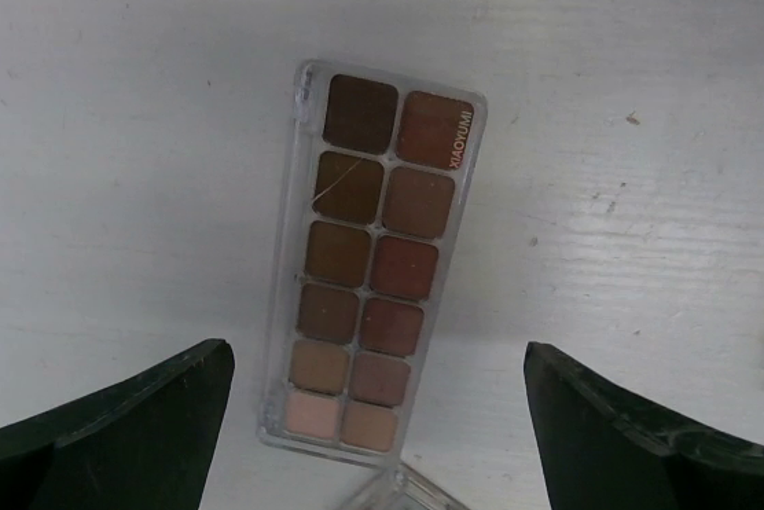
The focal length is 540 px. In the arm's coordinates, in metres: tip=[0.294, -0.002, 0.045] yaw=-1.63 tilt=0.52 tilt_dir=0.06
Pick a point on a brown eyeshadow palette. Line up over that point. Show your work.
Brown eyeshadow palette: at (385, 143)
Spot straight below the gripper: (386, 311)
Gap right in the picture ≈ 0.001 m
Gap up in the picture ≈ 0.054 m
Picture right, in the arm's axes = (cos(yaw), sin(yaw)) = (cos(-1.63), sin(-1.63)) = (-0.059, -0.998)
Picture up, in the arm's axes = (-sin(yaw), cos(yaw)) = (0.998, -0.059)
Move = gap right × picture right + gap up × picture up = 0.001 × (-0.059, -0.998) + 0.054 × (0.998, -0.059) = (0.054, -0.004) m
Goal = tip + move = (0.294, -0.002) + (0.054, -0.004) = (0.348, -0.006) m
Length of the move = √(0.054² + (-0.004)²) = 0.054 m
Lined up before the move (within 0.02 m)? 0.054 ≥ 0.02, so no
